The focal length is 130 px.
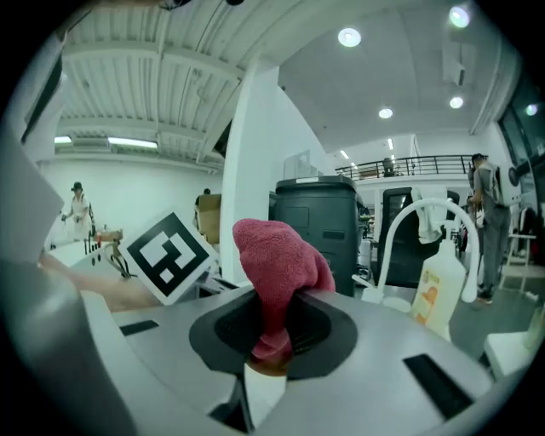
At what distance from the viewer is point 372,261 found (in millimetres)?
984

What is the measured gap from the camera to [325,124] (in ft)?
13.746

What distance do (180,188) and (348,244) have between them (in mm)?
4161

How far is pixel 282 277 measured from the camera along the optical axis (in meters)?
0.081

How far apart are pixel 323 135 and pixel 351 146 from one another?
4.505ft

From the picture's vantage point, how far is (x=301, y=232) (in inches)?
30.67

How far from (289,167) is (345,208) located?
169.0 cm

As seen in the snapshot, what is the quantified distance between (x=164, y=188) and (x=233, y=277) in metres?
3.772

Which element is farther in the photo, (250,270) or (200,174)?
(200,174)

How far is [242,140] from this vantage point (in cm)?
72.3

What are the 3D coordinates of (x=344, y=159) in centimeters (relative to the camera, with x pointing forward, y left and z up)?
(505.1, -311.2, 268.0)

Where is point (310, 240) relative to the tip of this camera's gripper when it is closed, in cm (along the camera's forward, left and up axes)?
(64.0, -21.9, -7.2)

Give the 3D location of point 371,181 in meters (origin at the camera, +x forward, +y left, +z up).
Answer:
(4.156, -3.712, 1.448)

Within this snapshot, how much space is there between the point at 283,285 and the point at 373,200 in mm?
5493

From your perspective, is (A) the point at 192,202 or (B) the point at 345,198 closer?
(B) the point at 345,198

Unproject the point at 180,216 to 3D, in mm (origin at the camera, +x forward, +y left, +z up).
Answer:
(104, 87, 3)

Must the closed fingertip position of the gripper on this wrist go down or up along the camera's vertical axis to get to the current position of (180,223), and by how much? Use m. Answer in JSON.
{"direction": "up", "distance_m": 0.049}

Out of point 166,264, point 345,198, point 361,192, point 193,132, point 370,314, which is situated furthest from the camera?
point 361,192

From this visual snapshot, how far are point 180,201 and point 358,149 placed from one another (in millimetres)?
7079

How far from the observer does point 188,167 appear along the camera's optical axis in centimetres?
314.8

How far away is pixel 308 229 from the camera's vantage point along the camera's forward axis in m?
0.754

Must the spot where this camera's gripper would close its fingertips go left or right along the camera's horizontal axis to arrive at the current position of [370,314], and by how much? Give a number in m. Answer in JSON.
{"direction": "right", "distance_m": 0.054}

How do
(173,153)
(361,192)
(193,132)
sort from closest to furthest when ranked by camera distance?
(193,132) → (173,153) → (361,192)

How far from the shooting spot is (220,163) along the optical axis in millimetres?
3349

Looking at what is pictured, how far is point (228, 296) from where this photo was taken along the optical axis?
74 millimetres

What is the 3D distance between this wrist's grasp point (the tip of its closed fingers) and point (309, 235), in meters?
0.680

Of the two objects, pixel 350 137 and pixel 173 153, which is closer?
pixel 173 153
